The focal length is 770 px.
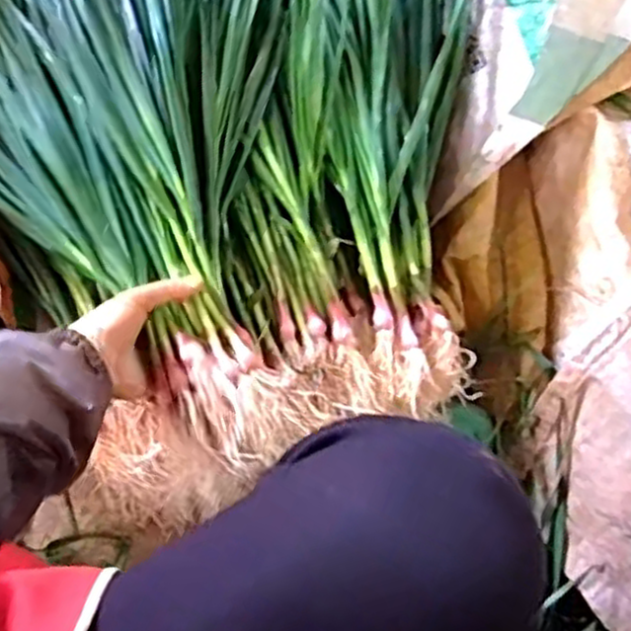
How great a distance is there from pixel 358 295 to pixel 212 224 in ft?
0.47

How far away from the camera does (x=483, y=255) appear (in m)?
0.72

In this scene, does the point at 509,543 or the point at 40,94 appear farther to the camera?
the point at 40,94

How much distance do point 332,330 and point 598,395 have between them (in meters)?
0.22

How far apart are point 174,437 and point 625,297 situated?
0.39 metres

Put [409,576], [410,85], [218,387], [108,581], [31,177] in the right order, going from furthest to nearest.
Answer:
[410,85] > [31,177] > [218,387] > [108,581] > [409,576]

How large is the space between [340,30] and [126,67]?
194 millimetres

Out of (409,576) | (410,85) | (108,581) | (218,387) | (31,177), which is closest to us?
(409,576)

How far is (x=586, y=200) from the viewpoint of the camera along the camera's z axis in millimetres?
698

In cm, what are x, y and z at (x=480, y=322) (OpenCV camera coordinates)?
(15.0, 0.5, 73.6)

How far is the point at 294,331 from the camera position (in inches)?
26.04

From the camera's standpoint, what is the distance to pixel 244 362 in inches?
24.03

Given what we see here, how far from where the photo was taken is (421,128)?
2.235 ft

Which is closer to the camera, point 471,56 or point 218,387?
point 218,387

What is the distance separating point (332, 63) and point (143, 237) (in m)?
0.23

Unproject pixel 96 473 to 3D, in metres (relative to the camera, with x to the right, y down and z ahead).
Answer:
(-0.203, 0.145, 0.691)

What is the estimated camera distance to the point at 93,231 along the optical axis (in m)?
0.61

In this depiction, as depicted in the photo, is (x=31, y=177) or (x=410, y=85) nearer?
(x=31, y=177)

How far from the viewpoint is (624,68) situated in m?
0.67

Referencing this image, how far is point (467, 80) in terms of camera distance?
75.4 centimetres

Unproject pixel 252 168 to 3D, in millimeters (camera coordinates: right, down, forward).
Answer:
(-57, -130, 665)

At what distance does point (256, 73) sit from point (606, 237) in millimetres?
332

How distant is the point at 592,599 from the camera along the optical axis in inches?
26.03
